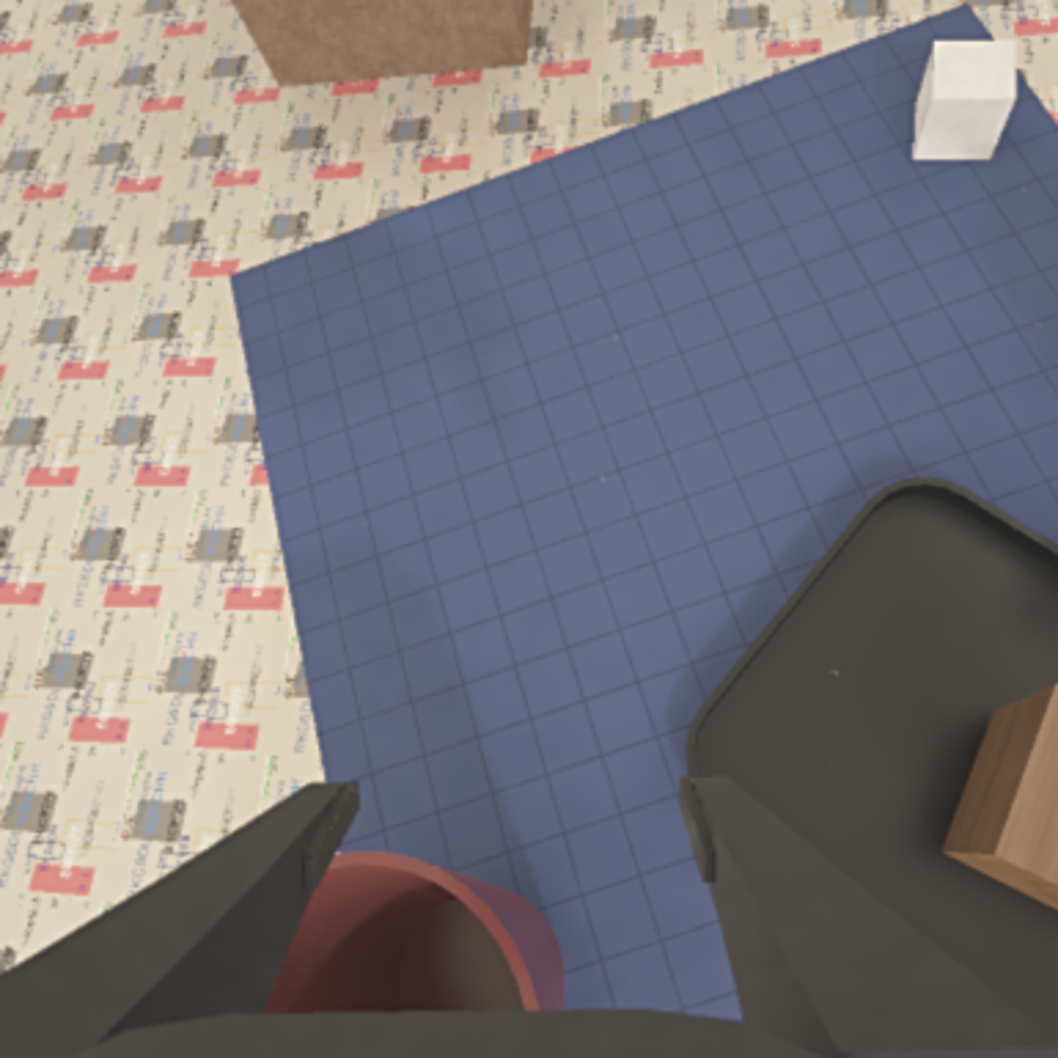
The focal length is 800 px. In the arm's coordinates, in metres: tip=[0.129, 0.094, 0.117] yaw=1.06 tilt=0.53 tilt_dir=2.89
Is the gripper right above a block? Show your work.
Block: pixel (965, 100)
Where the gripper would land: (603, 812)
Gap right in the picture ≈ 0.162 m
Gap up in the picture ≈ 0.277 m
Picture right, in the arm's axes = (cos(yaw), sin(yaw)) = (cos(1.06), sin(1.06)) = (0.489, 0.872)
Picture up, in the arm's axes = (-sin(yaw), cos(yaw)) = (-0.872, 0.489)
Move = gap right × picture right + gap up × picture up = 0.162 × (0.489, 0.872) + 0.277 × (-0.872, 0.489) = (-0.162, 0.277) m
Goal = tip + move = (0.129, 0.094) + (-0.162, 0.277) = (-0.033, 0.371) m
Length of the move = √((-0.162)² + 0.277²) = 0.321 m
Lined up (within 0.02 m)? 0.321 ≥ 0.02, so no
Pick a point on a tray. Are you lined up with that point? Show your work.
Tray: pixel (908, 729)
Where the gripper would land: (603, 812)
Gap right in the picture ≈ 0.108 m
Gap up in the picture ≈ 0.025 m
Picture right, in the arm's axes = (cos(yaw), sin(yaw)) = (cos(1.06), sin(1.06)) = (0.489, 0.872)
Picture up, in the arm's axes = (-sin(yaw), cos(yaw)) = (-0.872, 0.489)
Move = gap right × picture right + gap up × picture up = 0.108 × (0.489, 0.872) + 0.025 × (-0.872, 0.489) = (0.031, 0.106) m
Goal = tip + move = (0.129, 0.094) + (0.031, 0.106) = (0.160, 0.200) m
Length of the move = √(0.031² + 0.106²) = 0.110 m
Lined up (within 0.02 m)? 0.110 ≥ 0.02, so no
